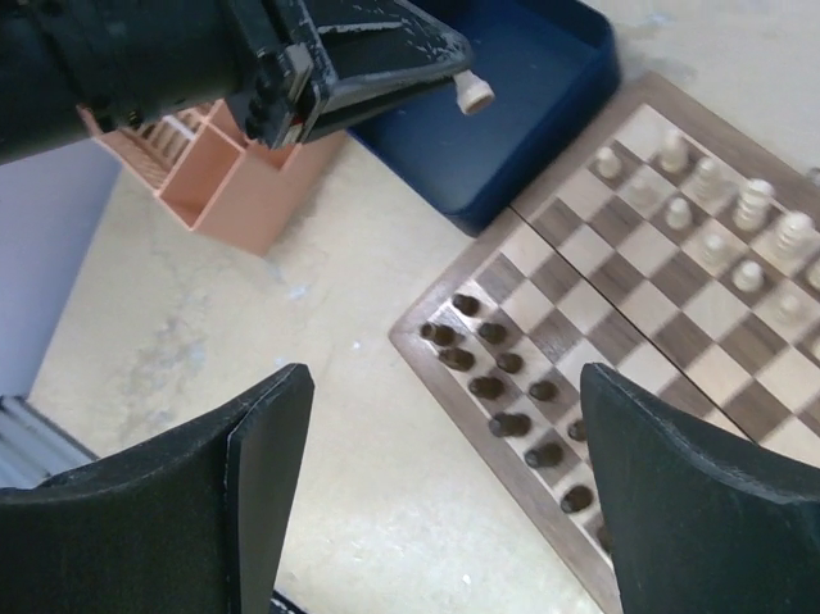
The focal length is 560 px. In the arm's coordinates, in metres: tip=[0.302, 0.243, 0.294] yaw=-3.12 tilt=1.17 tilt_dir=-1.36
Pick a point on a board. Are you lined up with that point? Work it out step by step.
Board: pixel (597, 282)
Spot straight below the gripper: (608, 421)
Gap right in the picture ≈ 0.003 m
Gap up in the picture ≈ 0.097 m
Picture right, in the arm's axes = (cos(yaw), sin(yaw)) = (cos(-3.12), sin(-3.12)) = (-1.000, -0.022)
Picture up, in the arm's axes = (-sin(yaw), cos(yaw)) = (0.022, -1.000)
Move = gap right × picture right + gap up × picture up = 0.003 × (-1.000, -0.022) + 0.097 × (0.022, -1.000) = (-0.001, -0.097) m
Goal = tip + move = (0.302, 0.243) + (-0.001, -0.097) = (0.301, 0.146) m
Length of the move = √((-0.001)² + (-0.097)²) = 0.097 m
Lined up (within 0.02 m)? 0.097 ≥ 0.02, so no
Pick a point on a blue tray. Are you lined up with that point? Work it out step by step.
Blue tray: pixel (469, 160)
Spot straight below the gripper: (608, 421)
Gap right in the picture ≈ -0.100 m
Gap up in the picture ≈ 0.223 m
Picture right, in the arm's axes = (cos(yaw), sin(yaw)) = (cos(-3.12), sin(-3.12)) = (-1.000, -0.022)
Picture up, in the arm's axes = (-sin(yaw), cos(yaw)) = (0.022, -1.000)
Move = gap right × picture right + gap up × picture up = -0.100 × (-1.000, -0.022) + 0.223 × (0.022, -1.000) = (0.105, -0.221) m
Goal = tip + move = (0.302, 0.243) + (0.105, -0.221) = (0.407, 0.022) m
Length of the move = √(0.105² + (-0.221)²) = 0.245 m
Lined up (within 0.02 m)? 0.245 ≥ 0.02, so no
